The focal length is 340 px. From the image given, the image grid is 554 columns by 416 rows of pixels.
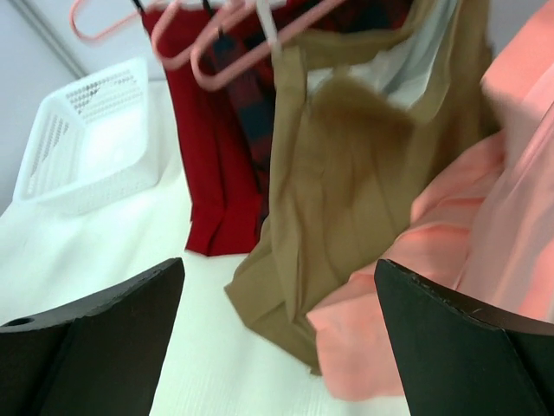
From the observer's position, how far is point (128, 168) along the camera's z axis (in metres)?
0.565

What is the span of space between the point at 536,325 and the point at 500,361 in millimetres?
16

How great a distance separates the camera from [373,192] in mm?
432

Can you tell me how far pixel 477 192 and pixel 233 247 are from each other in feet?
1.054

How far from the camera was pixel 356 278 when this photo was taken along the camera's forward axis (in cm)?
38.4

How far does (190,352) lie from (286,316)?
0.142 m

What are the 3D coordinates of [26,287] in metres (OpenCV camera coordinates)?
(-0.430, 0.130, 0.566)

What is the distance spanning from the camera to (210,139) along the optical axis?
18.70 inches

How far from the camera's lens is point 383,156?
16.09 inches

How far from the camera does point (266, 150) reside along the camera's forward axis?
384 millimetres

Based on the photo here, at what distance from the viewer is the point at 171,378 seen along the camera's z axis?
44.4 cm

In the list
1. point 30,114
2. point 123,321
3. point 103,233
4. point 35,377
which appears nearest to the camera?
point 35,377

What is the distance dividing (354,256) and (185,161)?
0.273 meters

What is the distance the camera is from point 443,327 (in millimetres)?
88

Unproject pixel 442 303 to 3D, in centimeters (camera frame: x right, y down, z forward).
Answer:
(4.3, 2.5, 8.9)

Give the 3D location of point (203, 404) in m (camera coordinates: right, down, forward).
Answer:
(-0.097, 0.243, 0.421)

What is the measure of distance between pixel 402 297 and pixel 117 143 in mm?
680

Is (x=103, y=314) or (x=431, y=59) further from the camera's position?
(x=431, y=59)

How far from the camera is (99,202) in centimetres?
60.2

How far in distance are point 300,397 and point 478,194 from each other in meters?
0.302

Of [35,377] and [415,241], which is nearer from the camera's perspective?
[35,377]

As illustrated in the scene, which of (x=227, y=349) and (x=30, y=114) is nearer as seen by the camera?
(x=227, y=349)

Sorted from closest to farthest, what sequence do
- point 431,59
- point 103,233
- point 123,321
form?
point 123,321 < point 431,59 < point 103,233
